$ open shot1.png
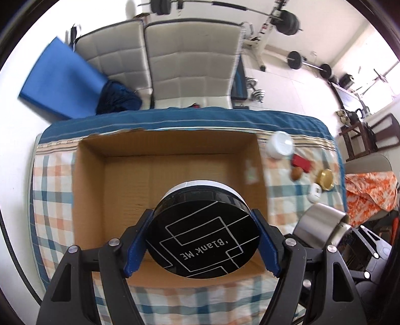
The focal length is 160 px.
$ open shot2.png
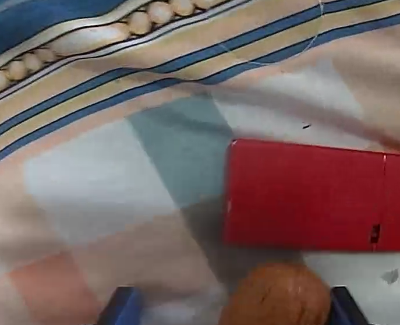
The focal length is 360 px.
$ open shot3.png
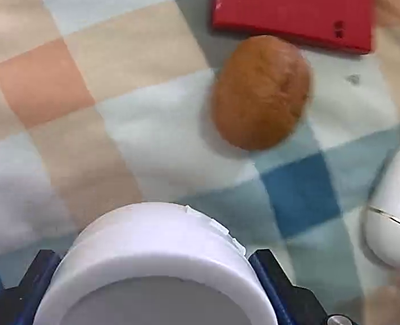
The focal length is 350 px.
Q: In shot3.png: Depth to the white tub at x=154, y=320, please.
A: about 7.6 centimetres
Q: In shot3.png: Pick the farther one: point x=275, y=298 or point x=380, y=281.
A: point x=380, y=281
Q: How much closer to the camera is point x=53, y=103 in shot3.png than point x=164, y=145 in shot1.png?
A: 17.5 centimetres
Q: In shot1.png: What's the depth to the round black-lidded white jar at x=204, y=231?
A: about 8.3 centimetres
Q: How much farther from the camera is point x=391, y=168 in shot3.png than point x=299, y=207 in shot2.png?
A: 2.7 centimetres
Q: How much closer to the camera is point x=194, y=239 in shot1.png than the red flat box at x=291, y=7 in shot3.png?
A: 3.4 centimetres
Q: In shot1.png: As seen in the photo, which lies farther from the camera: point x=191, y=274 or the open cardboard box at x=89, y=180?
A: the open cardboard box at x=89, y=180
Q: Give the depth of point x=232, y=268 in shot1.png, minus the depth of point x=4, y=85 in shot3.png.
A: -2.1 centimetres
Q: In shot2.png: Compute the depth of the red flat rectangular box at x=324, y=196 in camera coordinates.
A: about 10.6 centimetres
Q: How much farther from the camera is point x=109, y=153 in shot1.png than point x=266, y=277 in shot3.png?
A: 20.6 centimetres
